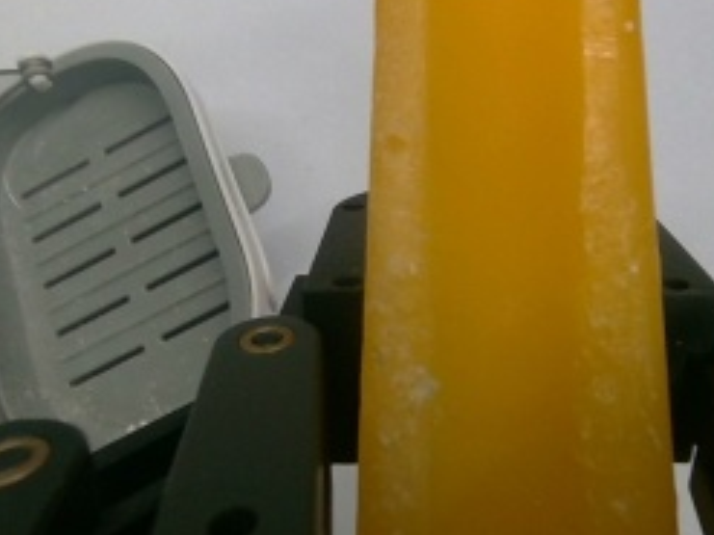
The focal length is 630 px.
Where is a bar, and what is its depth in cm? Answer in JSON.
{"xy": [513, 70], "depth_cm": 7.7}
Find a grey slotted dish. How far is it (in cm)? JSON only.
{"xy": [70, 238], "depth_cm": 19.5}
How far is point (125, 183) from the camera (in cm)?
19.7
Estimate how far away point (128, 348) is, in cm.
18.3
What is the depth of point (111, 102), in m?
0.204
